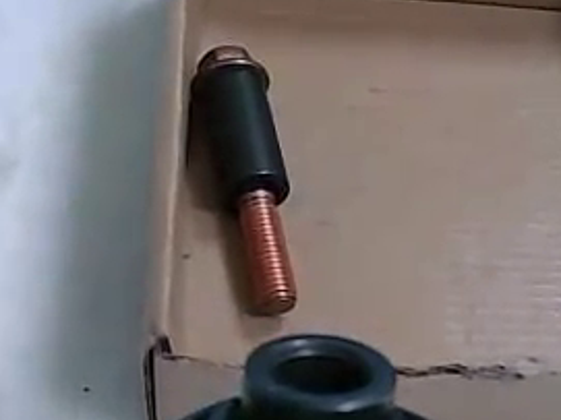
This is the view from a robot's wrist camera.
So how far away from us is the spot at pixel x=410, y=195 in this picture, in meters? 0.265 m
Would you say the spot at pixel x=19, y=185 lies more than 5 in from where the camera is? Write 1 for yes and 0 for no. 1
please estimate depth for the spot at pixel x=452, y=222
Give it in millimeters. 261 mm
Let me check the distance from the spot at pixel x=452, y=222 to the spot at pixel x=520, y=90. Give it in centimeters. 6.1 cm
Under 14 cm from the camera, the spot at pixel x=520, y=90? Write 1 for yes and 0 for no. 0
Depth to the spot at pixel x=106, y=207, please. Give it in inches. 10.0 in
